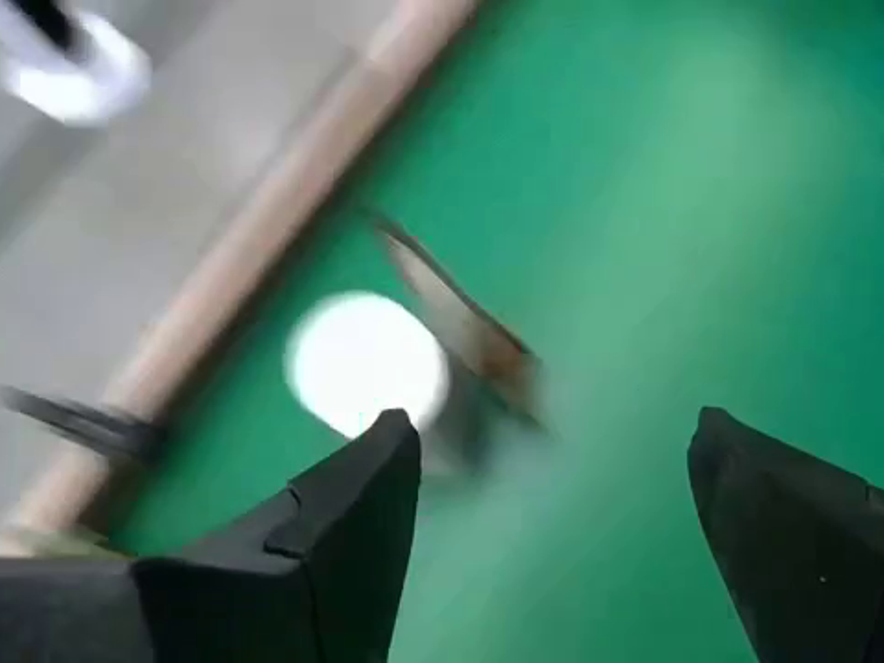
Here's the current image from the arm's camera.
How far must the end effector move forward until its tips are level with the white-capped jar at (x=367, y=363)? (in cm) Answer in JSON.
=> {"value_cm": 8}
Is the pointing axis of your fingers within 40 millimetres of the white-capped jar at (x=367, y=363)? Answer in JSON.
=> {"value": false}
